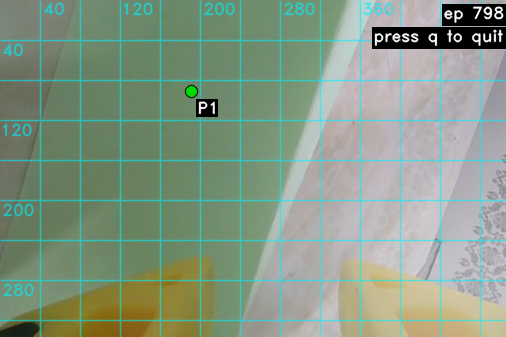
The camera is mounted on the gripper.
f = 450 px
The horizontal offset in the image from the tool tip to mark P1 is two centimetres left.
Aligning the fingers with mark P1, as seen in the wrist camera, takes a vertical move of three centimetres up.
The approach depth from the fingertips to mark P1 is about four centimetres.
